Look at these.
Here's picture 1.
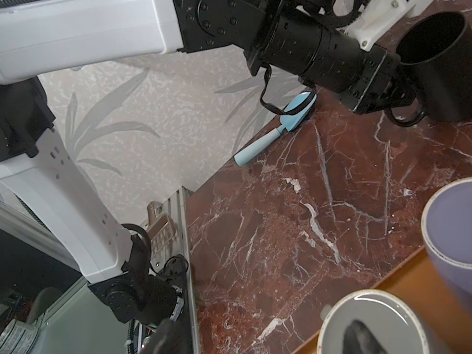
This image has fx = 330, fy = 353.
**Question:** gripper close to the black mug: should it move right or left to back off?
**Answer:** Left.

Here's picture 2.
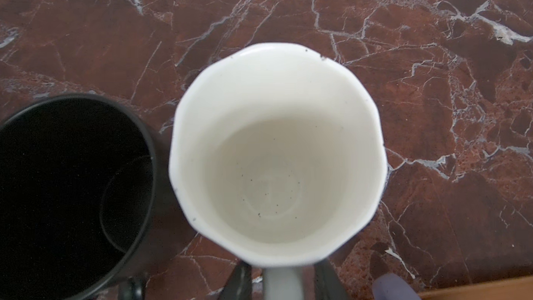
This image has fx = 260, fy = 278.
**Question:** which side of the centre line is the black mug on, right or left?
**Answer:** Left.

